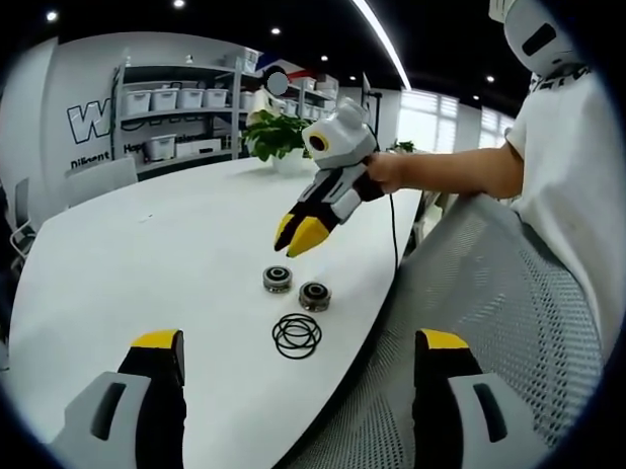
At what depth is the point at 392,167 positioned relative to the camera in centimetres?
27.0

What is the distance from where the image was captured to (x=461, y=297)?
16.7 cm

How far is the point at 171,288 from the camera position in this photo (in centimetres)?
26.2

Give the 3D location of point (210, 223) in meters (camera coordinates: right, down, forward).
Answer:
(-0.240, -0.026, 0.461)

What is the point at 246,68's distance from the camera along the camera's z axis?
2119 millimetres

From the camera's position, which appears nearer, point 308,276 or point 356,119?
point 356,119

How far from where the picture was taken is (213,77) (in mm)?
2042

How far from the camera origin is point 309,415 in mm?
141

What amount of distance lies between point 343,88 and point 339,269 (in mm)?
6287

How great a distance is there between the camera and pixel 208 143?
89.64 inches

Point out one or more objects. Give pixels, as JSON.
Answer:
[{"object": "rings", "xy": [296, 333]}]

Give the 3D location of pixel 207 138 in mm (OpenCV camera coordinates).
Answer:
(-1444, -1324, 2471)

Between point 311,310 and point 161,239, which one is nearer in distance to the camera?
point 311,310

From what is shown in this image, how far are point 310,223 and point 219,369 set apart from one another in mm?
182

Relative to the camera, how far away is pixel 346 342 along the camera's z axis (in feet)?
0.72

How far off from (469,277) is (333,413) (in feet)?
0.64

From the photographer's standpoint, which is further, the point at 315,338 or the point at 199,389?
the point at 315,338

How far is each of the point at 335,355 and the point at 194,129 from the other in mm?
3123
